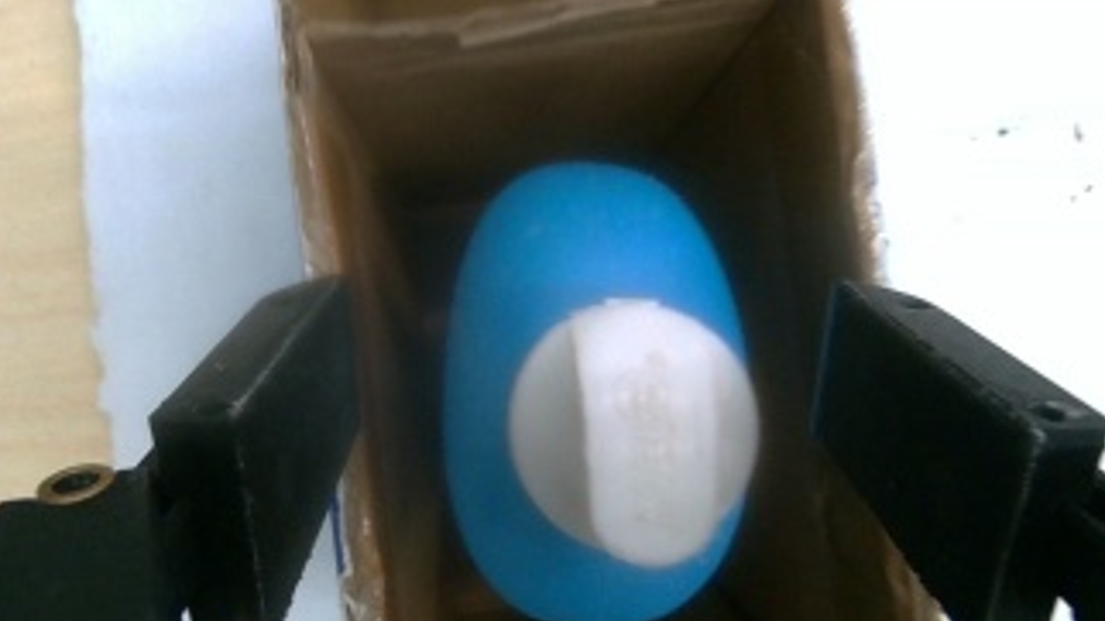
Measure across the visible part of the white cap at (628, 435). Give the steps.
Real size: about 3.5 cm
Opposite edges: (579, 535), (688, 317)
Size in the image = sqrt((688 - 579)^2 + (535 - 317)^2) = 244 px
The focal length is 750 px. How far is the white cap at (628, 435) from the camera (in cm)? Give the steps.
Distance from the camera = focal length * real size / size in the image = 750 * 3.5 / 244 = 10.8 cm
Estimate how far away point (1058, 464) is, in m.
0.066
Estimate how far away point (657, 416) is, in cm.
10.4
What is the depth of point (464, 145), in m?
0.204
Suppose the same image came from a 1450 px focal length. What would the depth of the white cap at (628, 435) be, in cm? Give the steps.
Distance from the camera = focal length * real size / size in the image = 1450 * 3.5 / 244 = 20.8 cm
